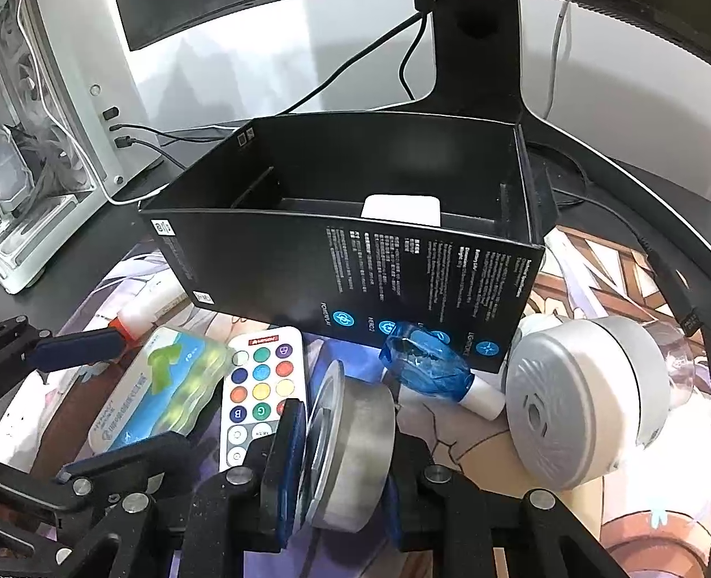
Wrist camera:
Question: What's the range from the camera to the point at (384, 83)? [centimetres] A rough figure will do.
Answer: About 51 centimetres from the camera.

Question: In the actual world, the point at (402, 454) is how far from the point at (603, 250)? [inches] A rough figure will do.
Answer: Just about 8 inches.

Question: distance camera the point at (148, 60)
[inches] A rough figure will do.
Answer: 23 inches.

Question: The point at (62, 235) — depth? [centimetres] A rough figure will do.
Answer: Approximately 29 centimetres.

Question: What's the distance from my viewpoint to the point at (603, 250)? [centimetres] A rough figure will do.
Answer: I'd estimate 20 centimetres.

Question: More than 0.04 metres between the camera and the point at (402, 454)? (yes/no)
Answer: yes

